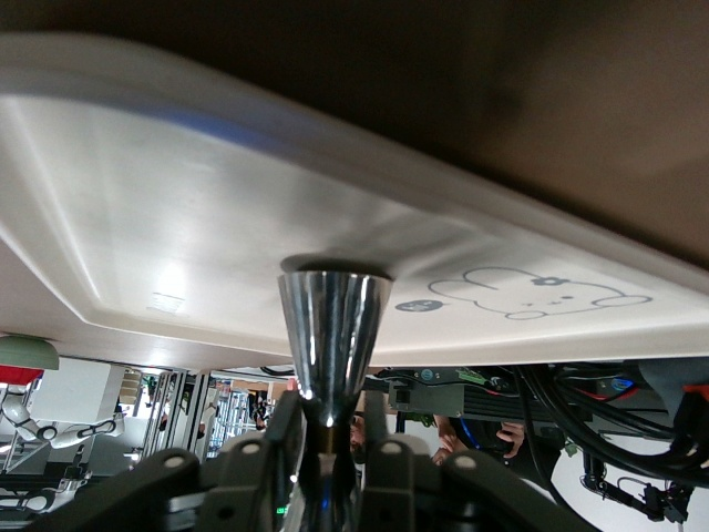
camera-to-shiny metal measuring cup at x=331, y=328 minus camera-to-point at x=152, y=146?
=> Around 6.0 centimeters, I think.
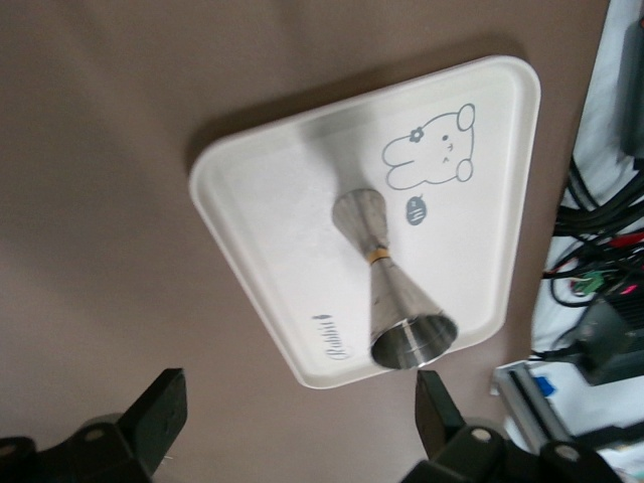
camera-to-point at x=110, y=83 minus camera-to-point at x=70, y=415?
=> Around -19.5 centimeters, I think.
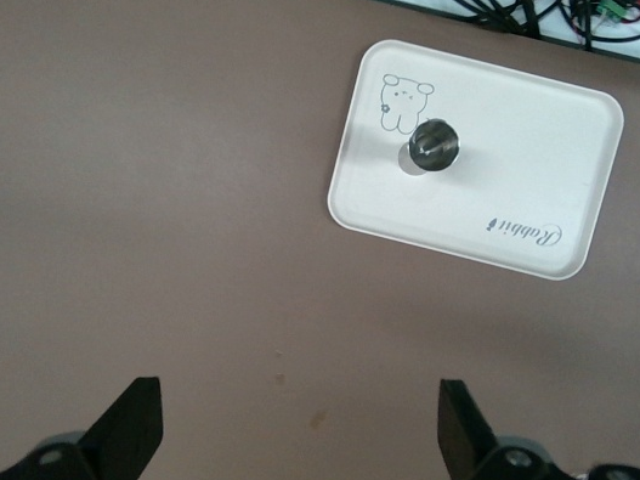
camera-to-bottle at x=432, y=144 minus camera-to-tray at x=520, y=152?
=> Around -11.0 centimeters, I think.
